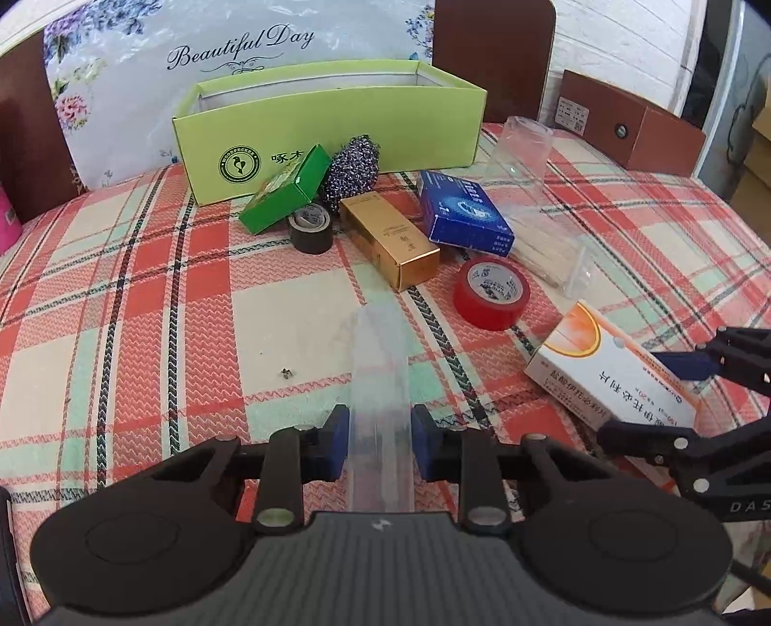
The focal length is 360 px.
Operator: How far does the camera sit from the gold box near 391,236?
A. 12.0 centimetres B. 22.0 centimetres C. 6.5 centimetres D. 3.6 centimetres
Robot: B.
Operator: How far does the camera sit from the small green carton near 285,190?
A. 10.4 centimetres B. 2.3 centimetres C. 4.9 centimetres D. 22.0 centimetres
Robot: D.
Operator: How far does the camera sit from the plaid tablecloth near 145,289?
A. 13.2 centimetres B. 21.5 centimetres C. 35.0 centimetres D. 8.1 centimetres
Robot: B.
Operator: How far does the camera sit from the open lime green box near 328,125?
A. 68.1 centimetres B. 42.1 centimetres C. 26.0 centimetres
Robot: C.
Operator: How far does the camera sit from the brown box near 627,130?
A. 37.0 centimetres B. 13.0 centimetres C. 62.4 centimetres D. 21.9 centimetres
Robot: A.
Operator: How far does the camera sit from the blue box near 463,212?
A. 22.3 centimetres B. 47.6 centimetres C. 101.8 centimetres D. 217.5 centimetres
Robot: A.
